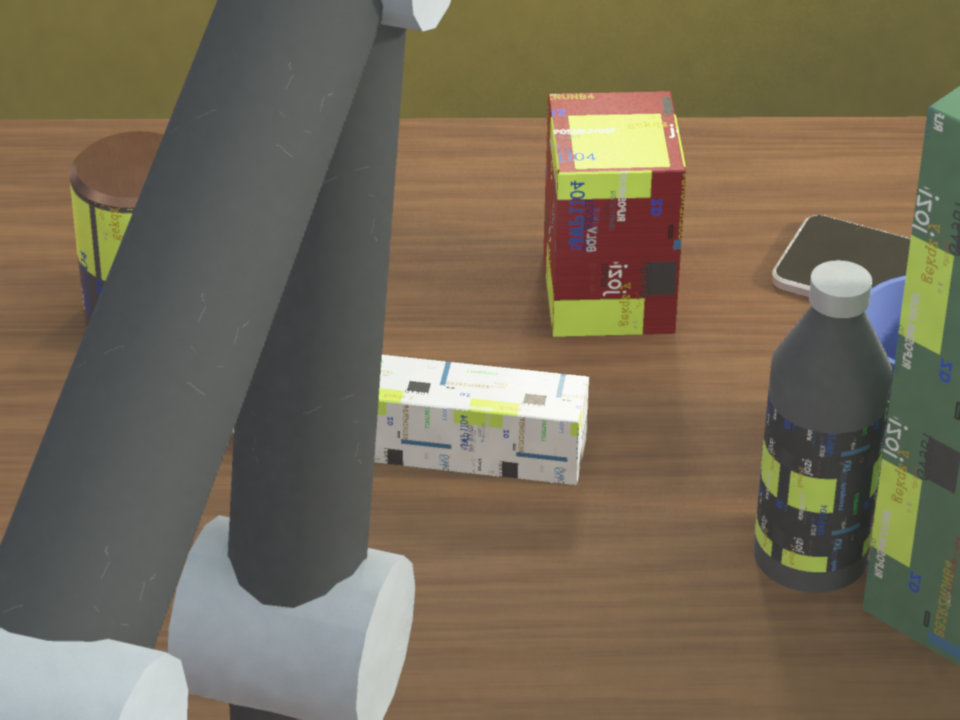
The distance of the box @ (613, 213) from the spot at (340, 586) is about 46 cm.
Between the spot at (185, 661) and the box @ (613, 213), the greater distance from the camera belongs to the box @ (613, 213).
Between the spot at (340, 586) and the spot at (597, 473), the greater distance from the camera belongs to the spot at (597, 473).
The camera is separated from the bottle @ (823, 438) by 141 cm.
